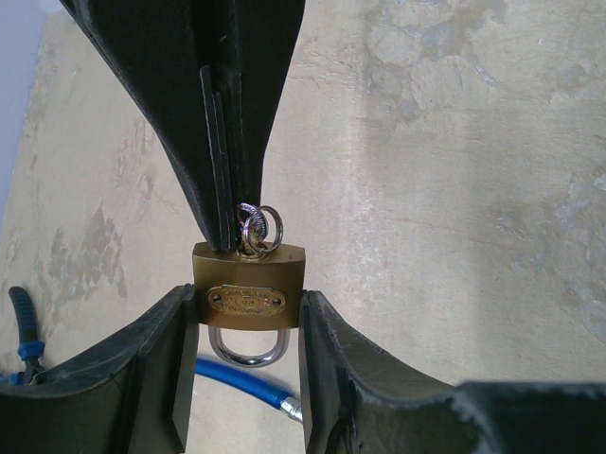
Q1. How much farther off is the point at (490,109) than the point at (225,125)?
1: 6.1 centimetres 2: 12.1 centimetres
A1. 2

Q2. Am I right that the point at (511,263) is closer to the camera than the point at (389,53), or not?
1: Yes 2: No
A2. 1

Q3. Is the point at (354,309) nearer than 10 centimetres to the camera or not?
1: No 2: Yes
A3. 1

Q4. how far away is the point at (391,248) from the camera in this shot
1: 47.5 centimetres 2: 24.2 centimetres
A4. 2

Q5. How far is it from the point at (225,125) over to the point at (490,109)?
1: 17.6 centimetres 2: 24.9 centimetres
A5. 1

